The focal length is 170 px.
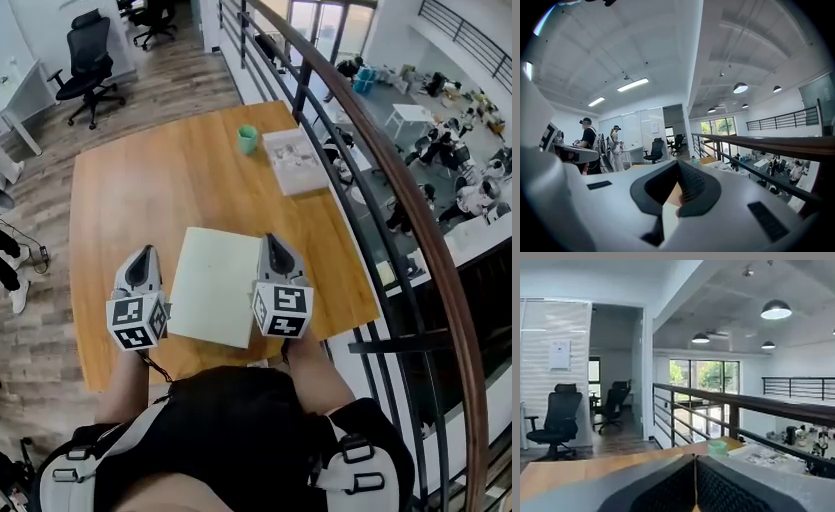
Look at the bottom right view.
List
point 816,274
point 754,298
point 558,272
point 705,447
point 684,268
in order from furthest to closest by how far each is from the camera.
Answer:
point 754,298 > point 816,274 > point 558,272 > point 684,268 > point 705,447

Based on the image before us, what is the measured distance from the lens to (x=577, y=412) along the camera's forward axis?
8.546 feet

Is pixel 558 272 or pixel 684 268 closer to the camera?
pixel 684 268

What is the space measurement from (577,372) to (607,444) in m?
1.274

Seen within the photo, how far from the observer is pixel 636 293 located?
2.799m

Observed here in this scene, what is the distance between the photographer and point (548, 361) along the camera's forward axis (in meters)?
2.427

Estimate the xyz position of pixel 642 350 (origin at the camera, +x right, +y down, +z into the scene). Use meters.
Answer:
(-0.597, -0.605, 2.925)

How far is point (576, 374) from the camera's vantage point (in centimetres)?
259.8

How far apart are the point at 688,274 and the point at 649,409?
221.4cm

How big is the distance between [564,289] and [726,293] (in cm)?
382.4

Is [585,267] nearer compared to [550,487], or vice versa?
[550,487]

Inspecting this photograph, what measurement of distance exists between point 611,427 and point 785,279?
211.57 inches

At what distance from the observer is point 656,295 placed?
2916 millimetres

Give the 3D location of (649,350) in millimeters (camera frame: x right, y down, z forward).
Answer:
(-484, -613, 2963)

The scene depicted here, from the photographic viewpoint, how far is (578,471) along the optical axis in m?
0.632

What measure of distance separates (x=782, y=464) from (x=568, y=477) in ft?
2.577

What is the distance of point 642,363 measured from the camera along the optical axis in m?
2.945

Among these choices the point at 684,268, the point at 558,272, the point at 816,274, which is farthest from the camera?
the point at 816,274

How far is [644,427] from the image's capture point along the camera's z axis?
9.988ft

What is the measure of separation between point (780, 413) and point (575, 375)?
2.802 meters

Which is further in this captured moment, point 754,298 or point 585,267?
point 754,298

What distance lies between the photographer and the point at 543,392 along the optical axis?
2426mm

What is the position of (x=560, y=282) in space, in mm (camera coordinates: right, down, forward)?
(-1977, -1638, 2355)
